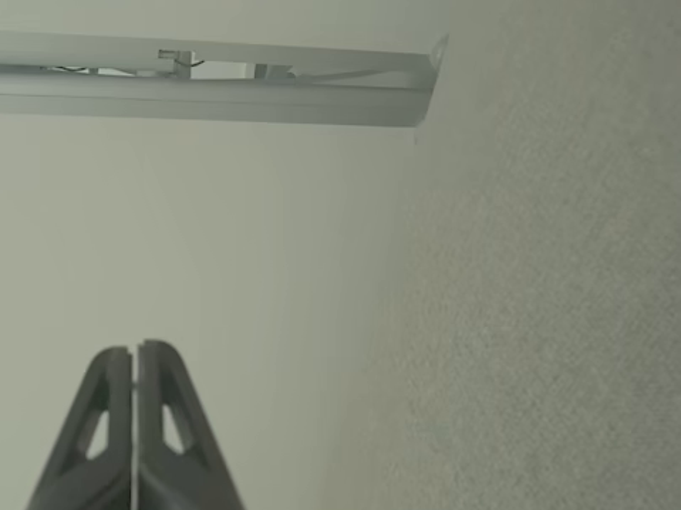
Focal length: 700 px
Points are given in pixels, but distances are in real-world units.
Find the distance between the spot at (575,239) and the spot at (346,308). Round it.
59 centimeters
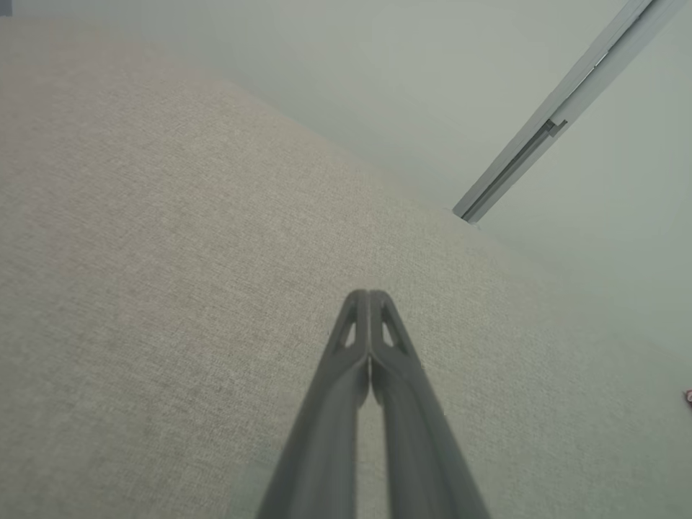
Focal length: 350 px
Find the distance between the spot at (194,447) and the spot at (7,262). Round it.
12 centimeters
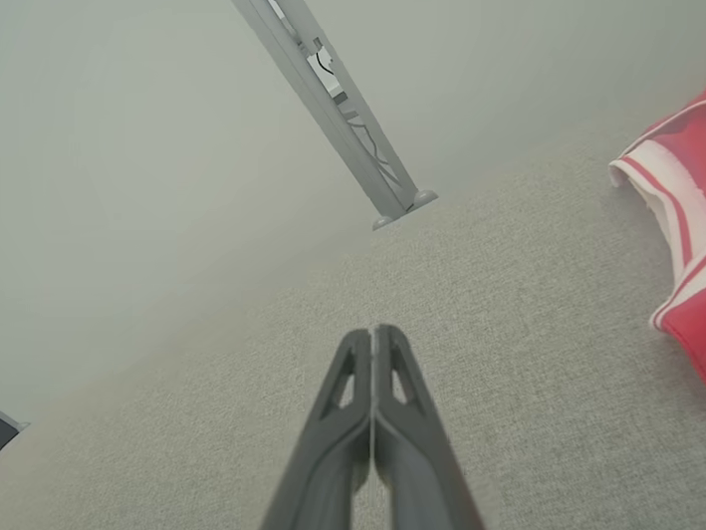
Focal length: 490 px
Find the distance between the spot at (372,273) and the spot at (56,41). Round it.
57 centimeters
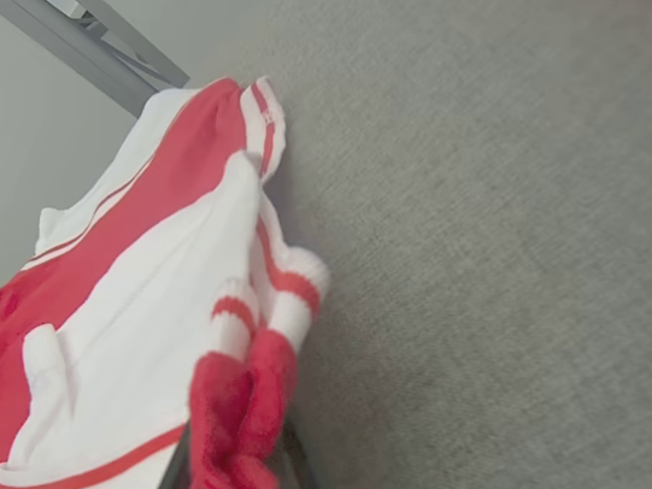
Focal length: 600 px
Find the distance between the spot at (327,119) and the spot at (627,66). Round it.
9 centimeters
